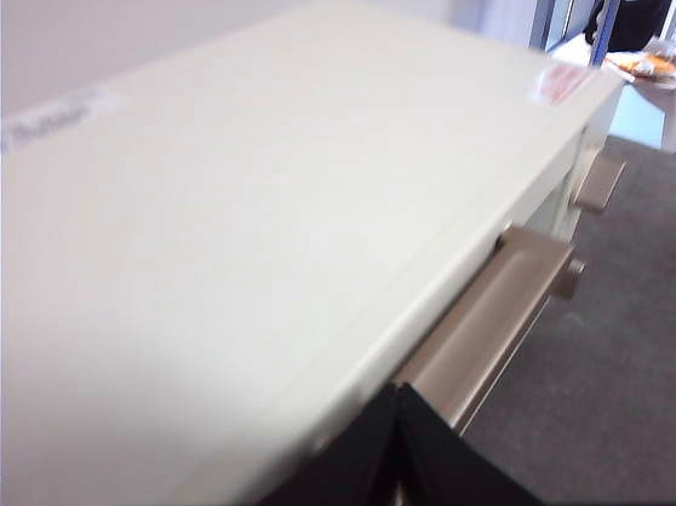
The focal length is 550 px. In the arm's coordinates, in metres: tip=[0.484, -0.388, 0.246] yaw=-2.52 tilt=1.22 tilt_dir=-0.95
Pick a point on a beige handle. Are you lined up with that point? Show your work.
Beige handle: at (487, 328)
Going straight down, the gripper lands at: (400, 452)
Offset right in the picture ≈ 0.029 m
Offset up in the picture ≈ 0.054 m
Picture right, in the arm's axes = (cos(yaw), sin(yaw)) = (cos(-2.52), sin(-2.52)) = (-0.813, -0.582)
Picture up, in the arm's axes = (-sin(yaw), cos(yaw)) = (0.582, -0.813)
Move = offset right × picture right + offset up × picture up = 0.029 × (-0.813, -0.582) + 0.054 × (0.582, -0.813) = (0.008, -0.061) m
New position = tip + move = (0.484, -0.388) + (0.008, -0.061) = (0.492, -0.449) m
Distance to move = √(0.008² + (-0.061)²) = 0.062 m
Lined up (within 0.02 m)? 0.062 ≥ 0.02, so no
